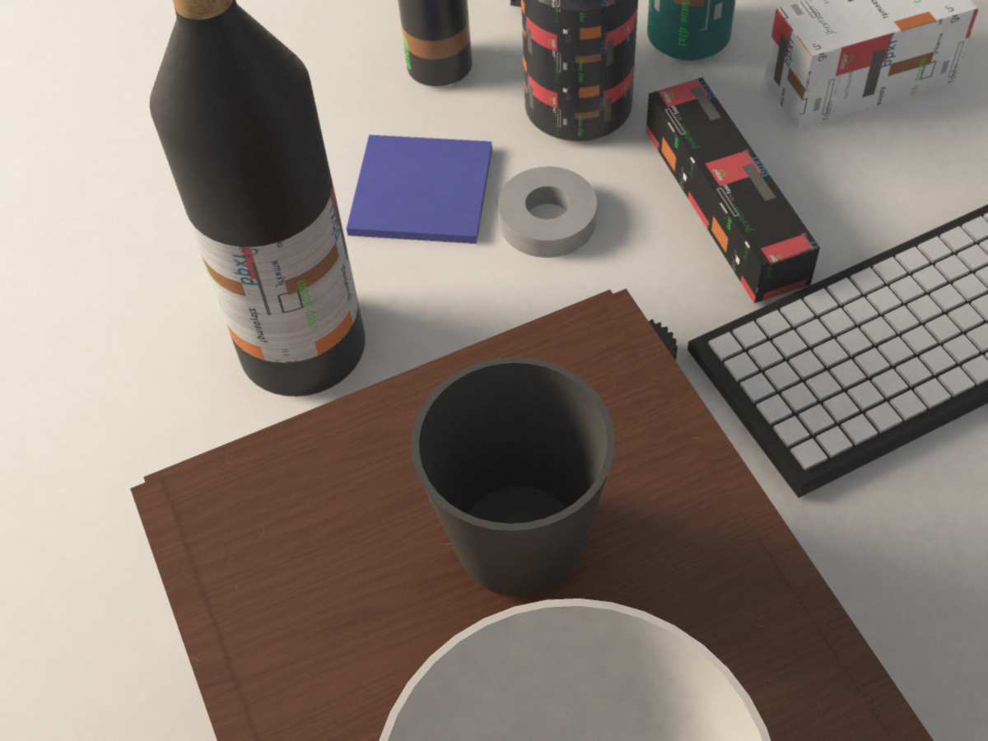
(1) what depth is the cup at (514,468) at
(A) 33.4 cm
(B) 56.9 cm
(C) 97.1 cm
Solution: B
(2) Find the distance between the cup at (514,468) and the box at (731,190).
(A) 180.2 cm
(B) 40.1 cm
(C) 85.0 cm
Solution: B
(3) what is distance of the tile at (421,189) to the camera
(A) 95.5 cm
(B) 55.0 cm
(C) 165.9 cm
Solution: A
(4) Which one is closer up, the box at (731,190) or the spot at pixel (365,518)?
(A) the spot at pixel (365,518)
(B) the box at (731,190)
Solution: A
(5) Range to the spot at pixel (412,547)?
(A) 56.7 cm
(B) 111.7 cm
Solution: A
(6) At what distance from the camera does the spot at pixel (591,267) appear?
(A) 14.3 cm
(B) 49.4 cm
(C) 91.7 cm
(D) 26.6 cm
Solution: C
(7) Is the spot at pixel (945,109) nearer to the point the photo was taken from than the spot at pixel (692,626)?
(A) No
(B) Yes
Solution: A
